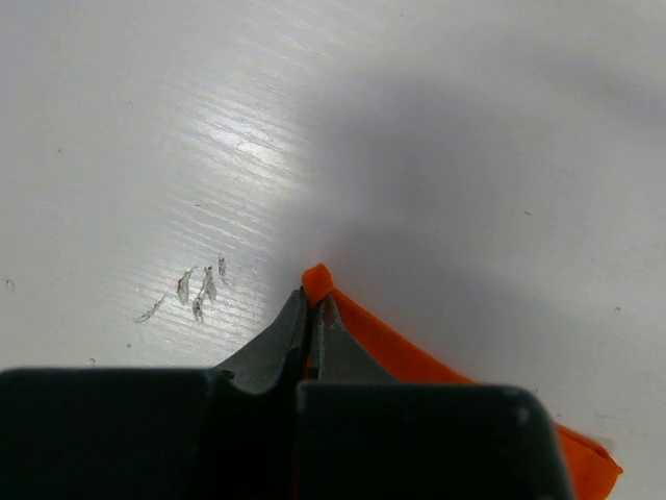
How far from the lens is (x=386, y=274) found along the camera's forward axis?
0.150 m

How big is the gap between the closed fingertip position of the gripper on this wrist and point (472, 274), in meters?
0.059

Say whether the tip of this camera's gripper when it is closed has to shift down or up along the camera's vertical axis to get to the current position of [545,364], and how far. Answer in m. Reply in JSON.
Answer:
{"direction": "down", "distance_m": 0.026}

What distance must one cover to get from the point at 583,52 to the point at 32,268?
20.7 cm

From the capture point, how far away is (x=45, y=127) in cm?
13.7

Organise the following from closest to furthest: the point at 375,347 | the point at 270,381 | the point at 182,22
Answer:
the point at 270,381, the point at 182,22, the point at 375,347

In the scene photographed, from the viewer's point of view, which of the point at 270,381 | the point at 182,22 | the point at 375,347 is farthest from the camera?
the point at 375,347

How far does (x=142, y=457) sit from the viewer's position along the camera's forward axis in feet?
0.098

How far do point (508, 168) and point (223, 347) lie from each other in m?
0.123

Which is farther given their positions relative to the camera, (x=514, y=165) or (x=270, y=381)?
(x=514, y=165)

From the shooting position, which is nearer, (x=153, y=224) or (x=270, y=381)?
(x=270, y=381)

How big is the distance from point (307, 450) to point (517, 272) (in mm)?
139

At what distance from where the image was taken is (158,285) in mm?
150

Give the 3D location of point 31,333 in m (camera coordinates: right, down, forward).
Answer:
(-0.115, 0.031, 0.154)

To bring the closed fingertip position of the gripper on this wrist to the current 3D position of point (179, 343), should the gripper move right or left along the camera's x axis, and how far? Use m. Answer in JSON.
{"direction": "left", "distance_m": 0.052}

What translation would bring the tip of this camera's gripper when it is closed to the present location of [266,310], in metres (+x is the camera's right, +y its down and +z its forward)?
(-0.018, 0.004, 0.004)

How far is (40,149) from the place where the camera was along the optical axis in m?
0.138

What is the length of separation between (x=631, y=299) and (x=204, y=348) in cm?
16.4

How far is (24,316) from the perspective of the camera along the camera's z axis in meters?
0.153

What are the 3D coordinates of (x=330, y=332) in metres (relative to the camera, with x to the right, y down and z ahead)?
(0.000, 0.020, 0.102)

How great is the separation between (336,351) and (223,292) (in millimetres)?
74

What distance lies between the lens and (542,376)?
16.0 centimetres

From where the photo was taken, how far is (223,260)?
5.84 inches

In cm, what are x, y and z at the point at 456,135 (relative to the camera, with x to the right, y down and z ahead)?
(4.3, -4.0, 13.9)

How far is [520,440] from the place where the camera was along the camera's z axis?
0.031 meters

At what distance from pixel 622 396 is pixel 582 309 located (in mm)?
43
